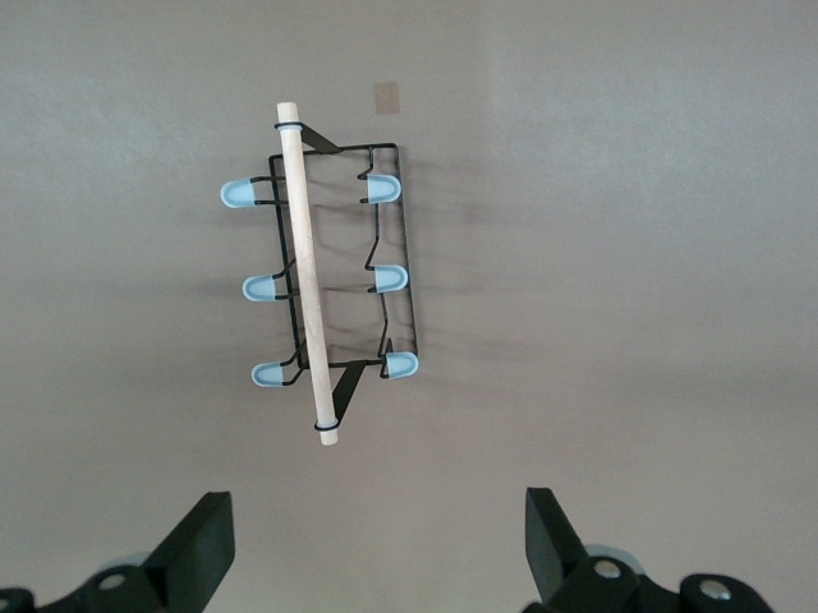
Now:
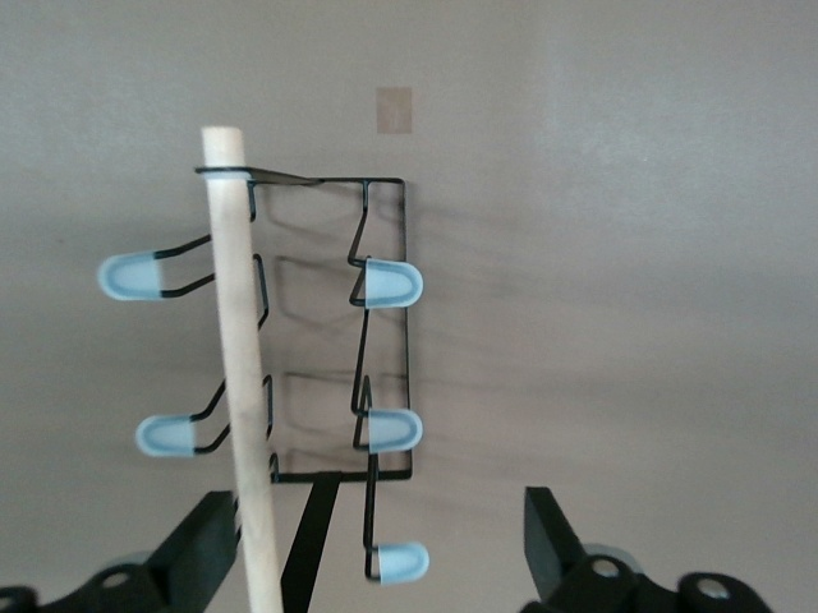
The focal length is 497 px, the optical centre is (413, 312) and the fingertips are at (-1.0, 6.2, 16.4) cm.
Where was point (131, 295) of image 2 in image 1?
[237, 205]
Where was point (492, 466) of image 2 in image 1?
[476, 350]
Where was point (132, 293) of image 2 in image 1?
[238, 203]
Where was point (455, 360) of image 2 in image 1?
[443, 271]
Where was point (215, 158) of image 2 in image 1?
[284, 118]
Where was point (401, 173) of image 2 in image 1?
[395, 140]
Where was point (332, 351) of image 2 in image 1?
[355, 270]
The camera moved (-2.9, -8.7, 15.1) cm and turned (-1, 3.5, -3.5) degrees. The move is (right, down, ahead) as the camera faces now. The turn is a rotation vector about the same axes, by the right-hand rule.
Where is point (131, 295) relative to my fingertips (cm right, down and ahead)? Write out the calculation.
Match in image 1: (237, 205)
Lens distortion: small
Without the rotation = (237, 205) rotated by (1, -3.5, 3.5) degrees = (209, 181)
Parallax in y = 181 - 295 = -114 px
Pixels from centre = 181 - 312 = -131 px
Depth = (focal length * move down - pixels from centre * move ahead) / parallax = (497 * (-8.7) - (-131) * 15.1) / (-114) = (-4323.9 - (-1978.1)) / (-114) = -2345.8 / (-114) = 20.6 cm
Right of the camera: about -11.9 cm
Down from the camera: about -0.7 cm
From the fingertips = (right, down, depth) - fingertips = (-11.9, -0.7, 20.6) - (-1.0, 6.2, 16.4) = (-10.9, -6.9, 4.2) cm
Is that point where the fingertips would close? no
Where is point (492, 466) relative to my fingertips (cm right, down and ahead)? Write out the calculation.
Match in image 1: (476, 350)
Lens distortion: small
Without the rotation = (476, 350) rotated by (1, -3.5, 3.5) degrees = (443, 344)
Parallax in y = 344 - 466 = -122 px
Pixels from centre = 344 - 312 = 32 px
Depth = (focal length * move down - pixels from centre * move ahead) / parallax = (497 * (-8.7) - 32 * 15.1) / (-122) = (-4323.9 - 483.2) / (-122) = -4807.1 / (-122) = 39.4 cm
Right of the camera = (x - centre x) * depth / focal length = (492 - 413) * 39.4 / 497 = 6.3 cm
Down from the camera = (y - centre y) * depth / focal length = (466 - 312) * 39.4 / 497 = 12.2 cm
From the fingertips = (right, down, depth) - fingertips = (6.3, 12.2, 39.4) - (-1.0, 6.2, 16.4) = (7.3, 6.0, 23.0) cm
Is that point where the fingertips would close? no
